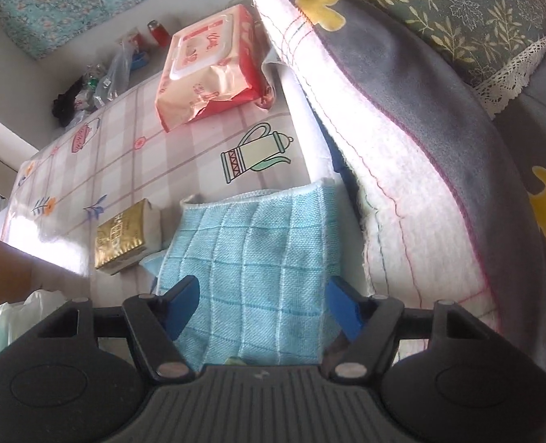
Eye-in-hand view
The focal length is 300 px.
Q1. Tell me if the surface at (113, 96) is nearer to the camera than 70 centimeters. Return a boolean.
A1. False

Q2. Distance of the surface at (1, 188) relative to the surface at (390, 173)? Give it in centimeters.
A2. Approx. 198.0 centimeters

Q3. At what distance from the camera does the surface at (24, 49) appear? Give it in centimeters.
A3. Approx. 116.4 centimeters

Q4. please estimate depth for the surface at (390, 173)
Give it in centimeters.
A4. Approx. 16.6 centimeters

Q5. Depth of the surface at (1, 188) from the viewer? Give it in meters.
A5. Approx. 1.238 meters

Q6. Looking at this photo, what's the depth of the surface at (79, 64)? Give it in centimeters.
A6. Approx. 143.7 centimeters

